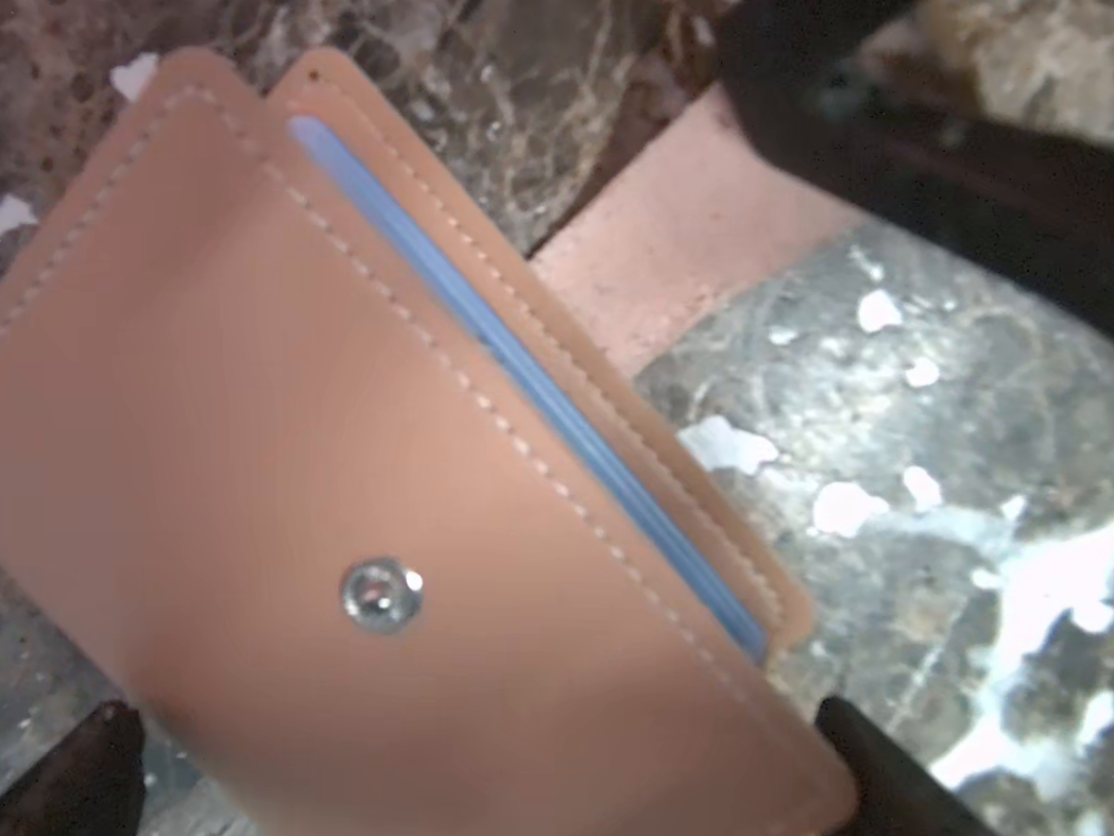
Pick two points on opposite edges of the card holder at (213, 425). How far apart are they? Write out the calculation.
Actual size ≈ 7.3 cm
Edge pixels: (186, 743), (596, 353)
Size in pixels = √((596 − 186)² + (743 − 353)²) = 566 px
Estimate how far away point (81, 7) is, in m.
0.10
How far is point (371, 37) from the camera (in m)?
0.10
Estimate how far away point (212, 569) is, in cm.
8.6
